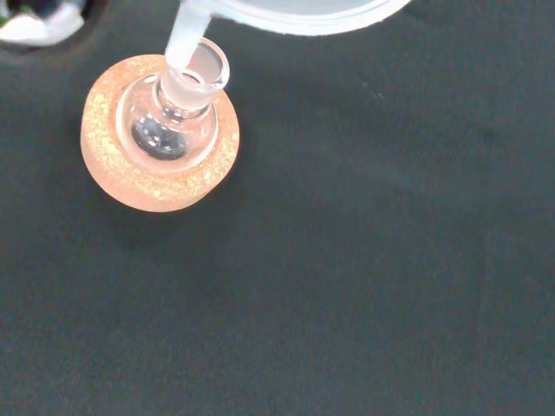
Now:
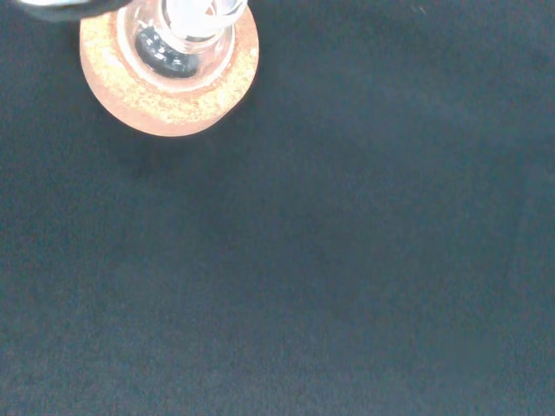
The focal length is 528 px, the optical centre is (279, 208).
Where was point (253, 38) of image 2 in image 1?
[234, 125]
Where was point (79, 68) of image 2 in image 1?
[80, 156]
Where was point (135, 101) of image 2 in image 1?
[131, 182]
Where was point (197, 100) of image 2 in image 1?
[186, 179]
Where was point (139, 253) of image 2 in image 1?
[132, 320]
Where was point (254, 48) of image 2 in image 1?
[235, 134]
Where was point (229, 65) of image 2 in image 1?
[213, 149]
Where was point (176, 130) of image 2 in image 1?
[167, 206]
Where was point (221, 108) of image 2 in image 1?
[207, 185]
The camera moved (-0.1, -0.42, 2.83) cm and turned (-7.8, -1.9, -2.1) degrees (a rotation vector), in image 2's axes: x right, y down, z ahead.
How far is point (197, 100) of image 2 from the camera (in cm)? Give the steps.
In image 1: (186, 179)
Lens distortion: small
With the camera's turn undone = (186, 179) rotated by (7.8, 1.9, 2.1) degrees = (205, 103)
Disparity in x = 205 - 197 = 8 px, too small to triangulate
Depth by eye ≈ 23.8 cm
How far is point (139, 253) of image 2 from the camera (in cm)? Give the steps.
In image 1: (132, 320)
Lens distortion: small
With the camera's turn undone = (132, 320) rotated by (7.8, 1.9, 2.1) degrees = (151, 241)
Disparity in x = 151 - 139 = 12 px
Pixels from centre = 151 - 279 = -128 px
Depth = (focal length · move right - pixels from centre · move ahead) / disparity = (528 · (-0.1) - (-128) · 2.83) / 12 = (-52.8 - (-362.24)) / 12 = 309.44 / 12 = 25.8 cm
